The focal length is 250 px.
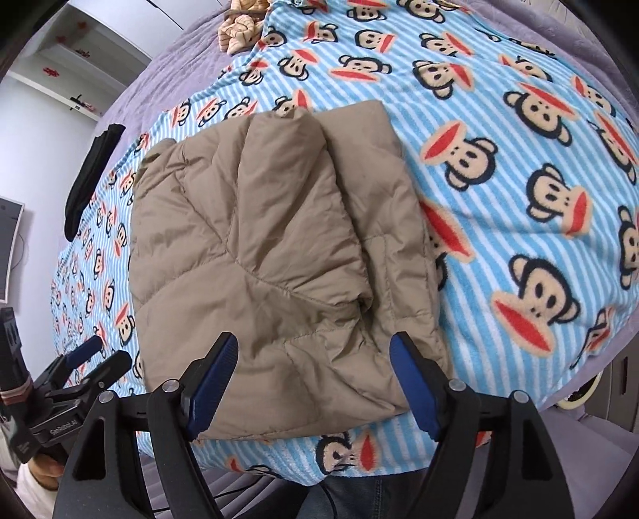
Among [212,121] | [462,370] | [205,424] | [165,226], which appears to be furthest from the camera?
[212,121]

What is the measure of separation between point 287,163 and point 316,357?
13.4cm

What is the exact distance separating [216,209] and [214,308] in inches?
2.98

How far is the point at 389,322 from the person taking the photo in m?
0.161

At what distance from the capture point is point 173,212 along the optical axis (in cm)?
19.7

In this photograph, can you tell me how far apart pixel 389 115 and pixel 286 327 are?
0.243 m

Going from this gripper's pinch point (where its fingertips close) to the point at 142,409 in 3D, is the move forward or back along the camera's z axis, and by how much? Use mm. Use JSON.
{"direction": "back", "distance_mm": 65}

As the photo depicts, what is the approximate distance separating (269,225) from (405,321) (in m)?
0.111

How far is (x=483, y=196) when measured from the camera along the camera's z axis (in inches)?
6.91

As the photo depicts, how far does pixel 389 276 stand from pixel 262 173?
0.110m

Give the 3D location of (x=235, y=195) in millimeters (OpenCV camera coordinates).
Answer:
(-58, -59, 171)

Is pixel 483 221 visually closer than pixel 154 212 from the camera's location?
Yes

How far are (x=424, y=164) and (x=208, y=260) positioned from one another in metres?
0.213

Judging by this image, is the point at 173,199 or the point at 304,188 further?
the point at 173,199

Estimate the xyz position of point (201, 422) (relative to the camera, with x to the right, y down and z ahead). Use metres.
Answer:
(-0.038, 0.051, 0.067)

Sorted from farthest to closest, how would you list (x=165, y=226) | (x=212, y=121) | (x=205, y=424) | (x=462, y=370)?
(x=212, y=121) > (x=165, y=226) > (x=462, y=370) > (x=205, y=424)

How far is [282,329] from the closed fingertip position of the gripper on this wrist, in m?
0.043

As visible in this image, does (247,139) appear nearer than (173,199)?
Yes

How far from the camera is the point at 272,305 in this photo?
16.4cm

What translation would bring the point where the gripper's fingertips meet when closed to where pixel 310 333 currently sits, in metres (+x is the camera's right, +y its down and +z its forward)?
(-0.003, 0.005, 0.036)

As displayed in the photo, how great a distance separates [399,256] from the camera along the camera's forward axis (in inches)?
6.02

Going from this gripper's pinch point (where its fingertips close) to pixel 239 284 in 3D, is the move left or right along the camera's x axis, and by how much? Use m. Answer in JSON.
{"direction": "left", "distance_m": 0.052}

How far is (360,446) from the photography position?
18.7 centimetres

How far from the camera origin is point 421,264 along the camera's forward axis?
151 mm

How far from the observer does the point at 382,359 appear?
15.6cm

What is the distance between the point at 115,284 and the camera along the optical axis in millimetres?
397

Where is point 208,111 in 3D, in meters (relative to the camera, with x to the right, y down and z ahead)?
(-0.211, -0.329, 0.386)
